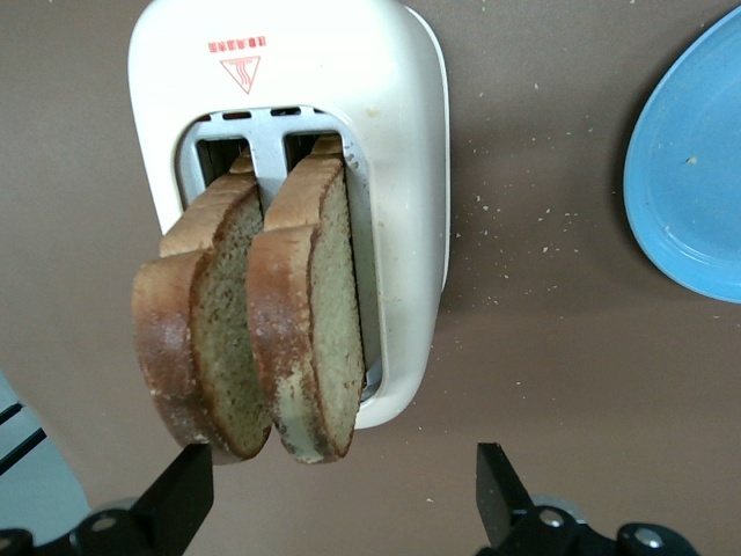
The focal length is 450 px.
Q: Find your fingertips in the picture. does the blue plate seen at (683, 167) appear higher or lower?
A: Higher.
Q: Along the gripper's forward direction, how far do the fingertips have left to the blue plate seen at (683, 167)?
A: 14.5 centimetres.
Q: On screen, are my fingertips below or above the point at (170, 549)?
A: Above.
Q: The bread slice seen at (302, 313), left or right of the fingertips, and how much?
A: Left: 1.0 centimetres.
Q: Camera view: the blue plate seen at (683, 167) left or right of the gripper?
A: Right.
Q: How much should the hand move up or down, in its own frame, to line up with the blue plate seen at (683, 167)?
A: Up: 12.7 centimetres.
